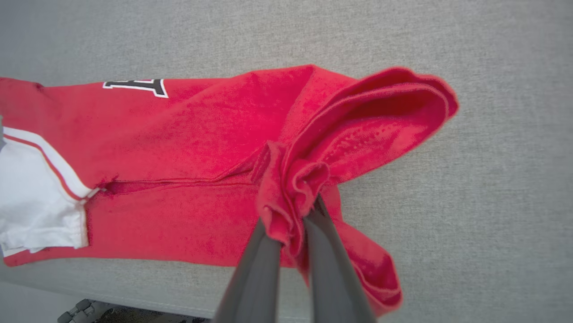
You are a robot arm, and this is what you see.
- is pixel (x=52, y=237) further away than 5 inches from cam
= yes
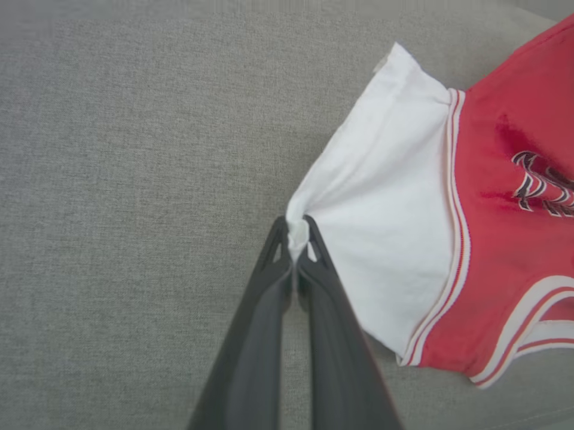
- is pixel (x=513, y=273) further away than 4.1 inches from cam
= yes
